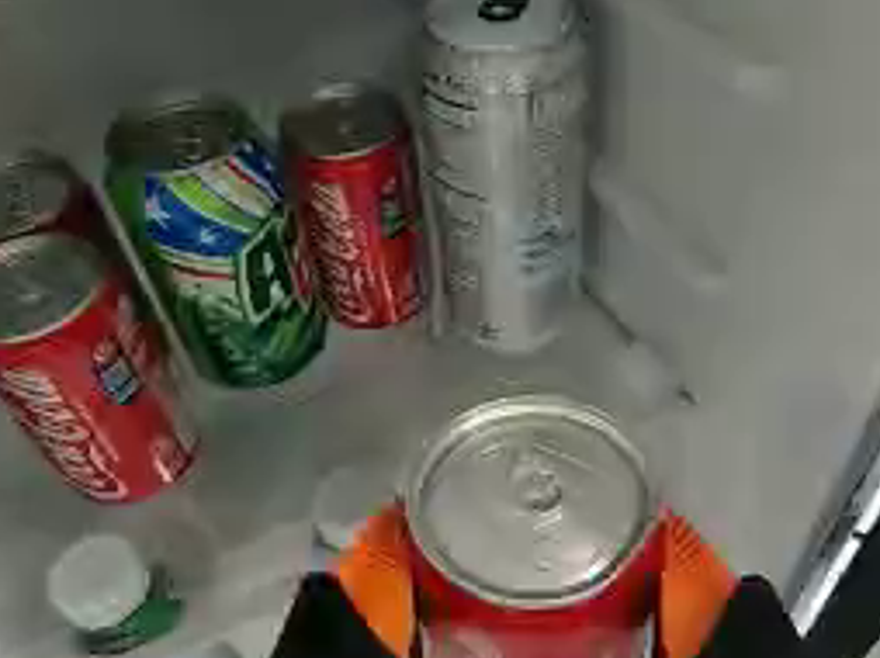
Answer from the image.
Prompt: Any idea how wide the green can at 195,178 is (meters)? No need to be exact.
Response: Roughly 0.06 m

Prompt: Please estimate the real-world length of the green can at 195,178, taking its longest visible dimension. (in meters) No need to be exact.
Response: Roughly 0.12 m

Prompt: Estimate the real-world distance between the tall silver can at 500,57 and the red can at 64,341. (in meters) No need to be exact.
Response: Roughly 0.18 m

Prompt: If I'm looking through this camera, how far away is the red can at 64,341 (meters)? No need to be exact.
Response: Roughly 0.28 m

